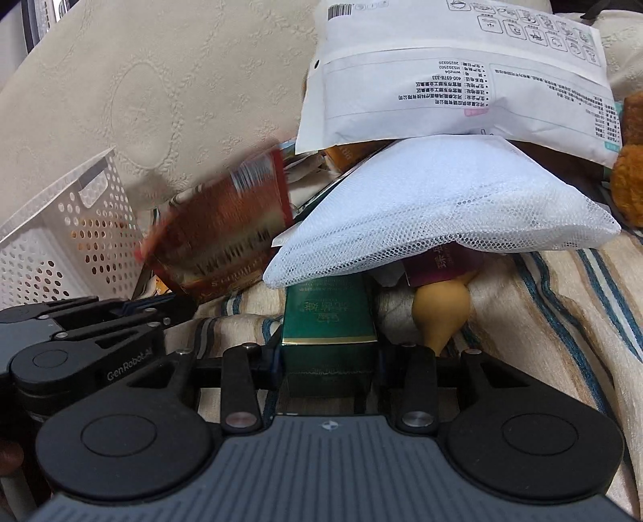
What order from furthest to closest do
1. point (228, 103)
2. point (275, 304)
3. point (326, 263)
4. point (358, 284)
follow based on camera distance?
point (228, 103)
point (275, 304)
point (358, 284)
point (326, 263)

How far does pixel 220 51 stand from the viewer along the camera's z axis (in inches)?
12.18

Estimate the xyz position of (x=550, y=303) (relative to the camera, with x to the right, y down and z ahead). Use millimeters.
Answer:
(114, 22, 126)

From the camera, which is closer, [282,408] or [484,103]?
[282,408]

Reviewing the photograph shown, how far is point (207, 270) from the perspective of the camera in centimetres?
18.9

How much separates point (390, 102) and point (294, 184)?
0.174m

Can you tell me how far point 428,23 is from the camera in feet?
0.488

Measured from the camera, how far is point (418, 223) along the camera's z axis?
96 millimetres

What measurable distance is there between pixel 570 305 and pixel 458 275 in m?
0.062

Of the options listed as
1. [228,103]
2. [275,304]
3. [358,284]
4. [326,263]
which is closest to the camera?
[326,263]

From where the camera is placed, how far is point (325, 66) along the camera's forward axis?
178mm

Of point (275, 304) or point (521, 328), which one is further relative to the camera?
point (275, 304)

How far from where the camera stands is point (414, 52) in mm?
151

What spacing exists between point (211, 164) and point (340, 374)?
0.377 metres

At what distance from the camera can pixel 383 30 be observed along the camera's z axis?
0.520 feet

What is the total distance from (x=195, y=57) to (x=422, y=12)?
1.032 feet

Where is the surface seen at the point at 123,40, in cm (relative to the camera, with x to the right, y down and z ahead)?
(-32.7, -34.7, 29.2)

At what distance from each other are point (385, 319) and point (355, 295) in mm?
50

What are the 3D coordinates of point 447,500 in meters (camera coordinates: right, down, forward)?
(0.019, 0.039, 0.034)

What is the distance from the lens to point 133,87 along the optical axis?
332 millimetres

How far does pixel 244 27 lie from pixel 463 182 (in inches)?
14.73

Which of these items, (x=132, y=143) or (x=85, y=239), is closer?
(x=85, y=239)

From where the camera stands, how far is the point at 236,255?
0.631 ft
